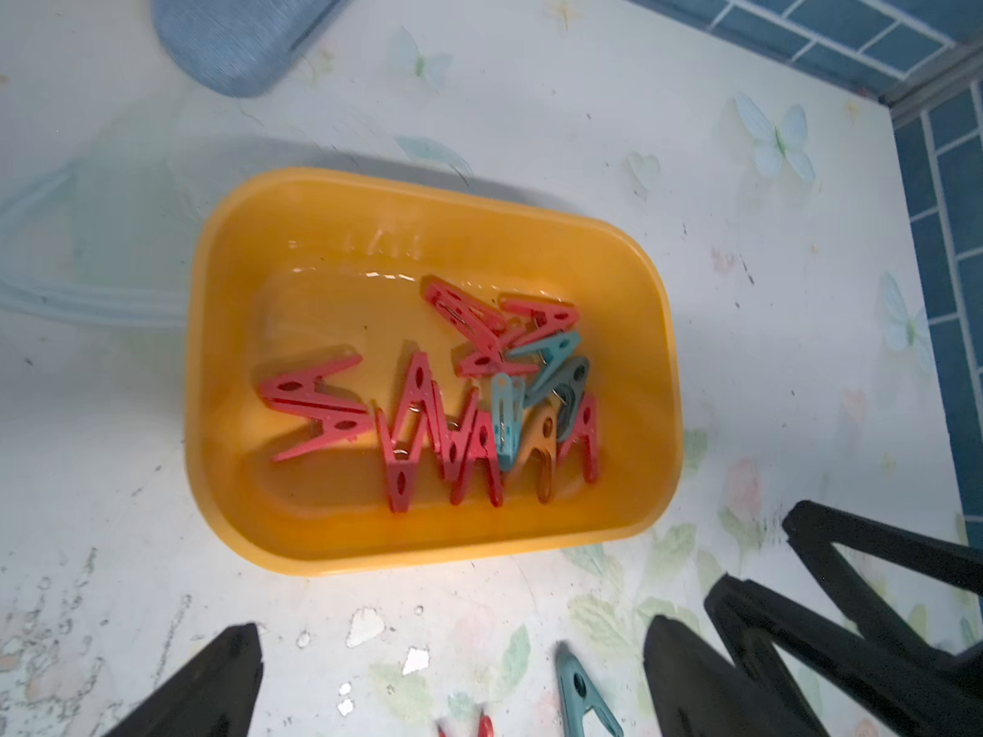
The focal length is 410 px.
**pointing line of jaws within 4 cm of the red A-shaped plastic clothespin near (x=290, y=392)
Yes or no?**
no

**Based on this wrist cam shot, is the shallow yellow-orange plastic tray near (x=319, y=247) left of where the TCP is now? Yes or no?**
yes

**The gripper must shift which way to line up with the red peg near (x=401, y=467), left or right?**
left

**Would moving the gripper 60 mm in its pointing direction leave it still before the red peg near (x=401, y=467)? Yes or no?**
yes

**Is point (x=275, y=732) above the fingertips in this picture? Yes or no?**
no

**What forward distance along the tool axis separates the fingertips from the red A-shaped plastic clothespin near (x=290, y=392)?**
134 mm

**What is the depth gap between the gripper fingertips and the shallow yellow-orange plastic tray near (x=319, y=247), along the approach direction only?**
179 mm

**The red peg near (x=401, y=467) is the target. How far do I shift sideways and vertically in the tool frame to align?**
left: 29 mm; down: 54 mm

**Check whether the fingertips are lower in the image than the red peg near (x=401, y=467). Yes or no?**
yes

